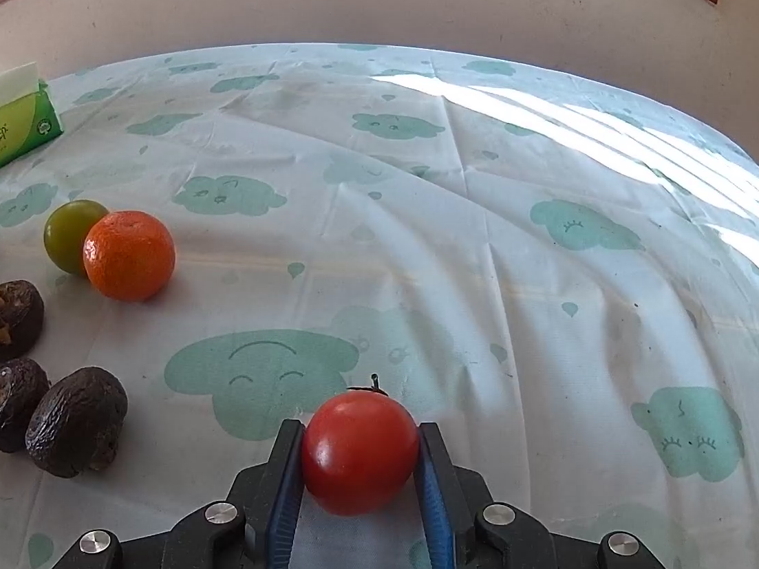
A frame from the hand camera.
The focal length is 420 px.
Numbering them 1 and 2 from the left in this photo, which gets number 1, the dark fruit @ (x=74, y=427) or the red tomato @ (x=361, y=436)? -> the dark fruit
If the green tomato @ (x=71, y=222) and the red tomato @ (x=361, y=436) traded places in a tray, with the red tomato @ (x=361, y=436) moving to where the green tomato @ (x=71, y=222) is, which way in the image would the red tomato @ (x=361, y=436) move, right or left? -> left
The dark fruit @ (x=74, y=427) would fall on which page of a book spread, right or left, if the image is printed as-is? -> left
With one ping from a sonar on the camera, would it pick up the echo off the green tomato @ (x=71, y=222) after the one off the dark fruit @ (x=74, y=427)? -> yes
